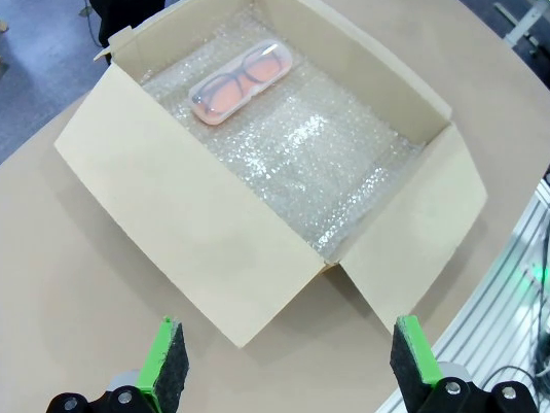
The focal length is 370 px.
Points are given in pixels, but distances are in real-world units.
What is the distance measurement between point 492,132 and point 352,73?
0.943ft

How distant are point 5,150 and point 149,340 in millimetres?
1479

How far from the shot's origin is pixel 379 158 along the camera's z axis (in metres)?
0.50

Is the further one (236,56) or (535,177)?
(535,177)

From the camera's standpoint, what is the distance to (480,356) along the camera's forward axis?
598 millimetres

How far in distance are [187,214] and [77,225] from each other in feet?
0.56

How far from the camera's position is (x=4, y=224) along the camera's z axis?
0.41m

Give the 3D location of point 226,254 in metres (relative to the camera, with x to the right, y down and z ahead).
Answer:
(-0.049, 0.048, 0.371)

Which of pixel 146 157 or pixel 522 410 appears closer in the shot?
pixel 522 410

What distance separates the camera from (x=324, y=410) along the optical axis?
403 mm

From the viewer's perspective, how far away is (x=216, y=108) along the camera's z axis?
0.48 metres

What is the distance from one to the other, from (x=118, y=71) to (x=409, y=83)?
1.194 ft

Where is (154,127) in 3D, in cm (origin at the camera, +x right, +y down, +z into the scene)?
(-13.0, -8.7, 38.6)

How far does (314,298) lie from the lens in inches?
17.56

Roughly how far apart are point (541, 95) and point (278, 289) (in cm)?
71.6

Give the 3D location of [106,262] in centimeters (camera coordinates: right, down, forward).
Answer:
(-20.7, 6.7, 42.3)

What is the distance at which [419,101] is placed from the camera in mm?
457

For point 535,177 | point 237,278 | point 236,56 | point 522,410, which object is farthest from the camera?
point 535,177

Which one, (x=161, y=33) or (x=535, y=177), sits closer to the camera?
(x=161, y=33)

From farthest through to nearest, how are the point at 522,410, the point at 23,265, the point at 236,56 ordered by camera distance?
the point at 236,56
the point at 23,265
the point at 522,410

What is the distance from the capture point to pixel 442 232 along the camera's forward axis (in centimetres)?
41.6

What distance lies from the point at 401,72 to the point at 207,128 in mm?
269

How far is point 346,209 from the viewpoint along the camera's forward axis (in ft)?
1.54
